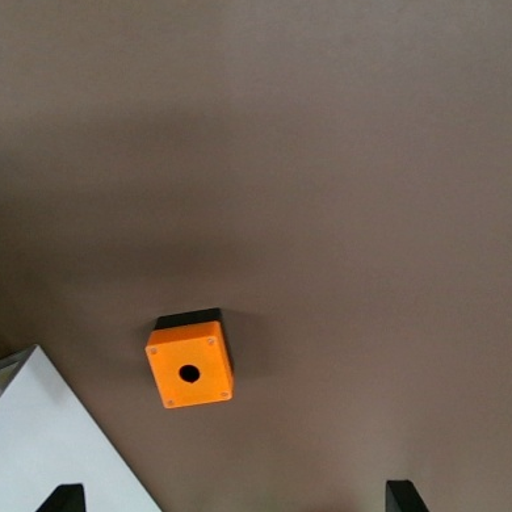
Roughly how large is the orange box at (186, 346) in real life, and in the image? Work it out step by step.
Real size: about 9.5 cm
Opposite edges: (181, 315), (196, 403)
Size in the image = sqrt((196 - 181)^2 + (403 - 315)^2) = 89 px
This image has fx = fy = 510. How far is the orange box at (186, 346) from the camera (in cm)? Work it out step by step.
Distance = focal length * real size / size in the image = 510 * 9.5 / 89 = 54.4 cm
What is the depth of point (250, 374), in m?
0.59
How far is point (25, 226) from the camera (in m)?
0.51
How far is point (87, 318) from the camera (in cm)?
55.6
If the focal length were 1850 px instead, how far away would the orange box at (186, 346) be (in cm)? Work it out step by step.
Distance = focal length * real size / size in the image = 1850 * 9.5 / 89 = 197.5 cm
